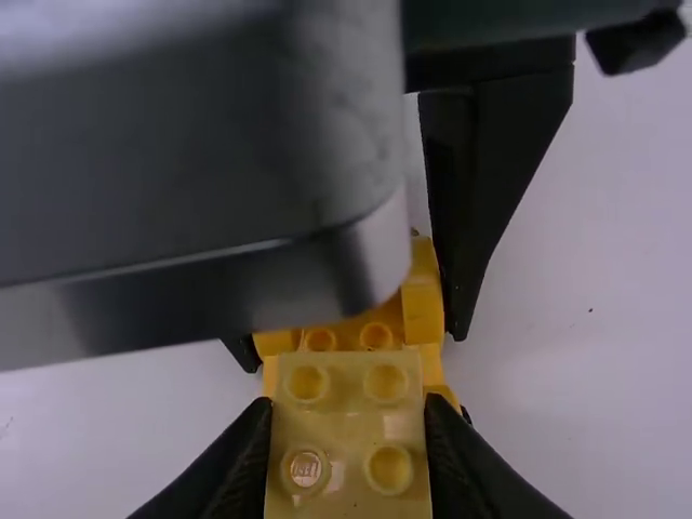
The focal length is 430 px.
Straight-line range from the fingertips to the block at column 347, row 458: 1.2 centimetres.
